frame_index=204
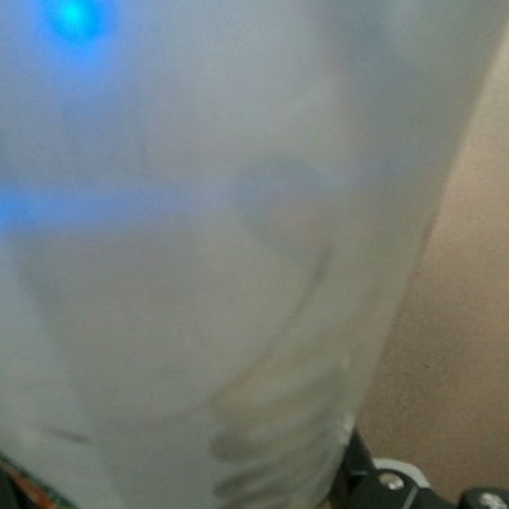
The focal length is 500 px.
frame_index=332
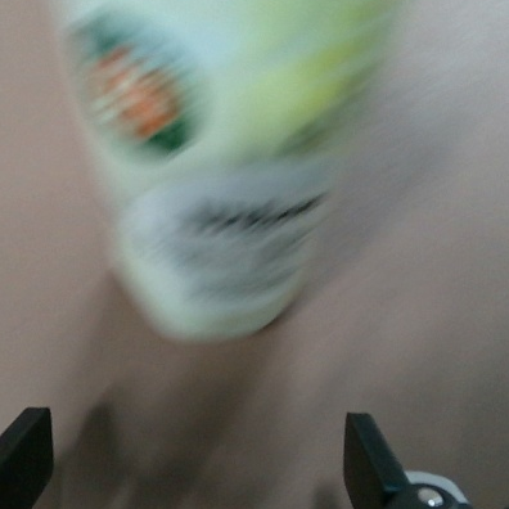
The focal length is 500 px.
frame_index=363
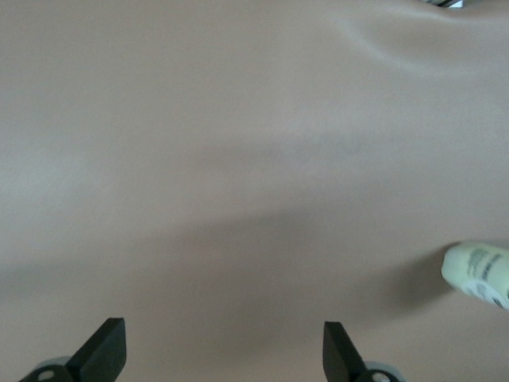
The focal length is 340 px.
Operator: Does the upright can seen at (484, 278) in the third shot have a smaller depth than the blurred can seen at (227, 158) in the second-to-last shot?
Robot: No
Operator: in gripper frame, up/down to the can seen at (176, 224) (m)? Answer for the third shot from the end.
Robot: Up: 0.071 m
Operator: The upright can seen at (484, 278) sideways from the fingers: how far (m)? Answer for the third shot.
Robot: Right: 0.314 m
